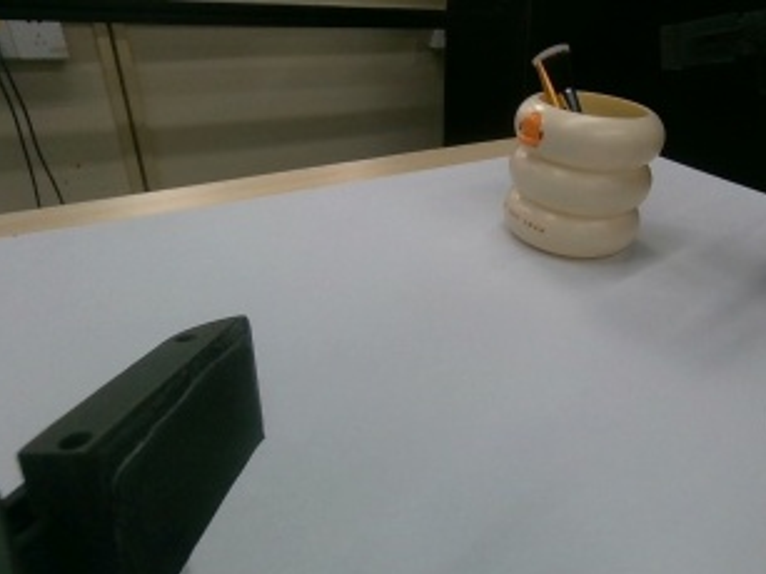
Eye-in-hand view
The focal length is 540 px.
(1) Ignore everything else; how wide is the cream ribbed holder at <585, 153>? [centimeters]
Solution: 9.7 centimetres
(2) I want to know how far the cream ribbed holder at <585, 153> is from the camera. [centimeters]
Solution: 34.1 centimetres
